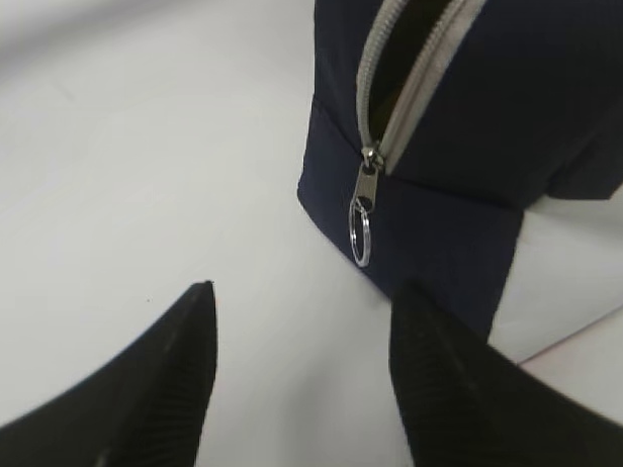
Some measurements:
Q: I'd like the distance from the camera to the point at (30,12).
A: 0.464 meters
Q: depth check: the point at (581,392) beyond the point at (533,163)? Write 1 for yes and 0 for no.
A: 1
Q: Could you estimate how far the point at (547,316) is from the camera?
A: 0.256 meters
